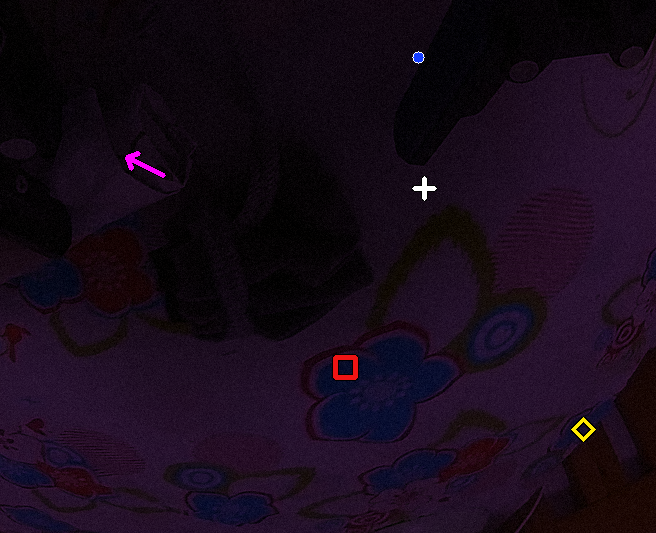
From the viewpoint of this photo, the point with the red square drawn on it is 8 inches away.
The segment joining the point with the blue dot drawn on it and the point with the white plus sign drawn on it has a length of 2 inches.
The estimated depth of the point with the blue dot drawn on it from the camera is 5 inches.
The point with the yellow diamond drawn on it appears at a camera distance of 12 inches.
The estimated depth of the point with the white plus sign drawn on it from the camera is 6 inches.
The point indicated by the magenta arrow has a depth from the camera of 4 inches.
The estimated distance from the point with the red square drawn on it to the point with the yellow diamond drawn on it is 11 inches.
